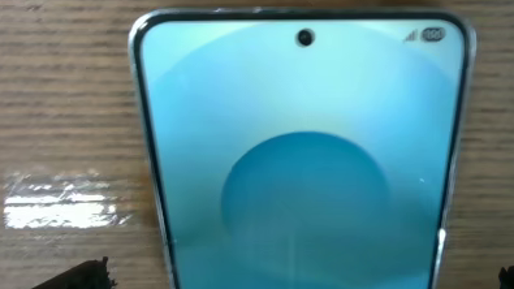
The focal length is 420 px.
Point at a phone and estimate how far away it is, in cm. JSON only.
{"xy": [302, 102], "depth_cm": 9.4}
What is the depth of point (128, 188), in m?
0.107
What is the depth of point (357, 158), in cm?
9.9
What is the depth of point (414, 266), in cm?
11.5
